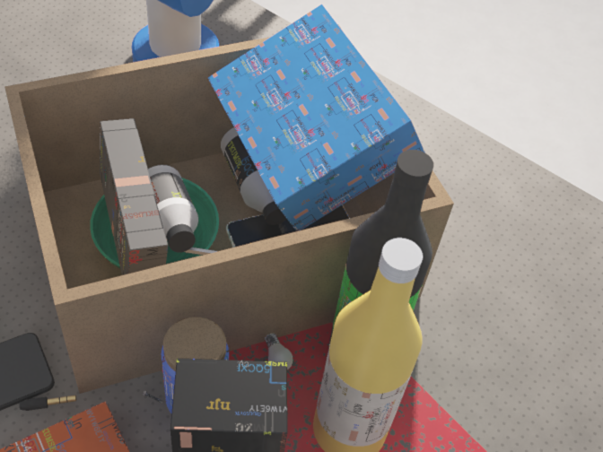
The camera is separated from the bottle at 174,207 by 89.0cm.
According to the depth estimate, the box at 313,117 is 84.6cm from the camera.
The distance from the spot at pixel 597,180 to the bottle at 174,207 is 183.1cm.
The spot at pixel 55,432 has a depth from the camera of 78.5cm.
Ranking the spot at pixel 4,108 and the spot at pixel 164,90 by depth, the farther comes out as the spot at pixel 4,108.
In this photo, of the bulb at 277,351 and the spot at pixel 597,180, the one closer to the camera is the bulb at 277,351.
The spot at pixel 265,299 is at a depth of 82.9cm.
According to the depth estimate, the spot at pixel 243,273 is 77.8cm from the camera.
